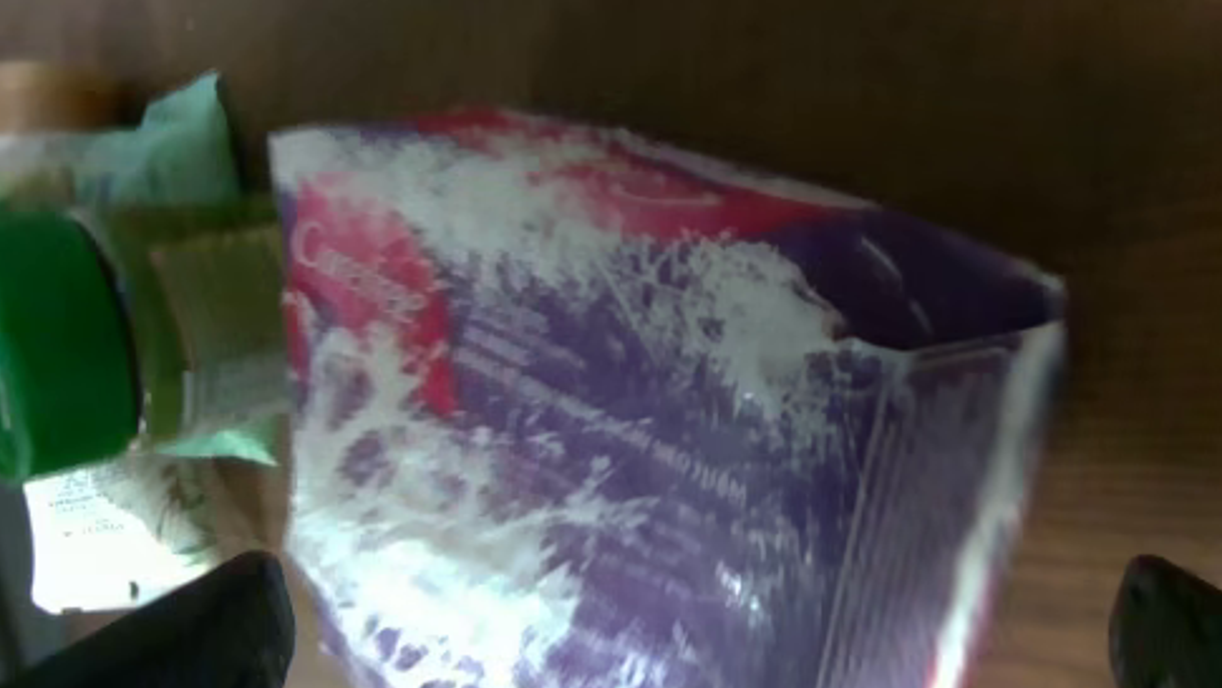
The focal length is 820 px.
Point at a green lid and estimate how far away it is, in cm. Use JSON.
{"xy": [31, 316], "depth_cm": 18.3}
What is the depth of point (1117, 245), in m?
0.12
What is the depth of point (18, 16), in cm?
40.2
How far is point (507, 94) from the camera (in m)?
0.19
